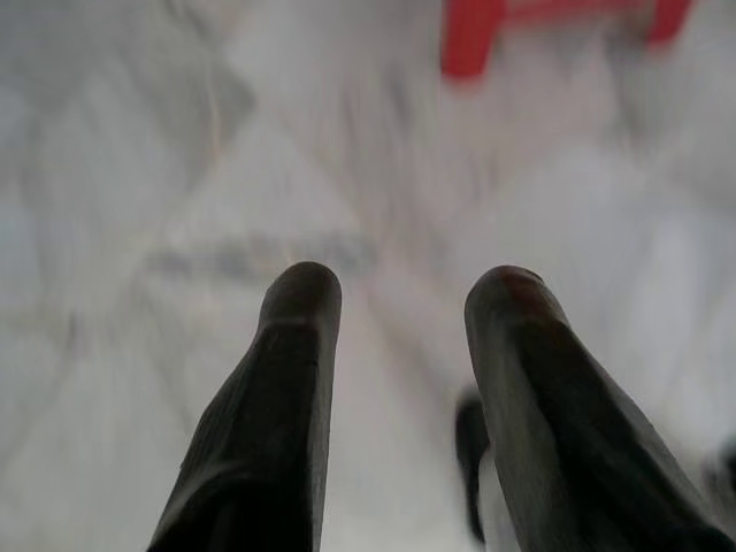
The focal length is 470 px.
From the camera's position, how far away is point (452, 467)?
620 mm

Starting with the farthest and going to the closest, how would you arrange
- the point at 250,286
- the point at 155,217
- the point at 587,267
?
the point at 155,217 > the point at 250,286 > the point at 587,267

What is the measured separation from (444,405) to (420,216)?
10.56 inches

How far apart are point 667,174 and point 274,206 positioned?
0.57 m

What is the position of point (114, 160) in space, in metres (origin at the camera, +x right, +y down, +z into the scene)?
(-0.462, -0.211, 0.834)

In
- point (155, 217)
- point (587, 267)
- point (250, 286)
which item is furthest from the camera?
point (155, 217)

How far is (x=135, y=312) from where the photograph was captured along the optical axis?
2.457 feet

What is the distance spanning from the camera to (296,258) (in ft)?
2.32

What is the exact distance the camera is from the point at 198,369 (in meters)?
0.70

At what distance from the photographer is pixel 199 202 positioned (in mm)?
776

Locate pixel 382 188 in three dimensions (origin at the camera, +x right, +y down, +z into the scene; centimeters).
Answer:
(1.6, -13.5, 70.5)

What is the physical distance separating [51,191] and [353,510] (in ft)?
2.51

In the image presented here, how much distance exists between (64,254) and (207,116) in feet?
1.14

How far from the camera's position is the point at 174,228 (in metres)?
0.78

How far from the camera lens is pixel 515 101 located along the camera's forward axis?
2.332ft

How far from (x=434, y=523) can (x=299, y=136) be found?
607 mm

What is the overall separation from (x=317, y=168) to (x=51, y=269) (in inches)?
19.97

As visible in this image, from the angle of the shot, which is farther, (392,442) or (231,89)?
(231,89)

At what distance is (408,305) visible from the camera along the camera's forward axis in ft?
2.18

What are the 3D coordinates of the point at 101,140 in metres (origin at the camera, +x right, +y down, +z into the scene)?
(-0.492, -0.250, 0.847)

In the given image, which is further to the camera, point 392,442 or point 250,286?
point 250,286

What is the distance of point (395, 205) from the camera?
0.69 metres
